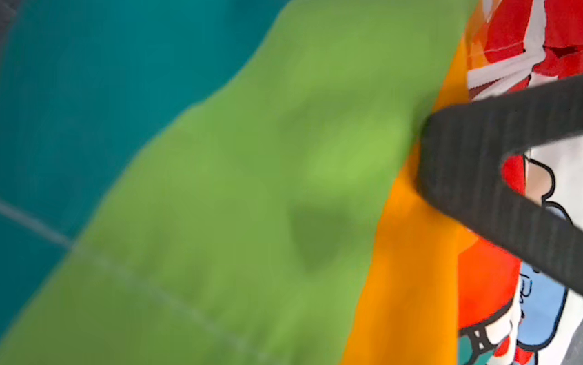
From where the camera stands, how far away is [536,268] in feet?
0.251

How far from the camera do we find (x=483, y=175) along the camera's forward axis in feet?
0.256

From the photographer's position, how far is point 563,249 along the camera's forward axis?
7.4 centimetres

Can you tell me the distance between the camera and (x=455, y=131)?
7.9 cm

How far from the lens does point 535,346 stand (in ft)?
0.750
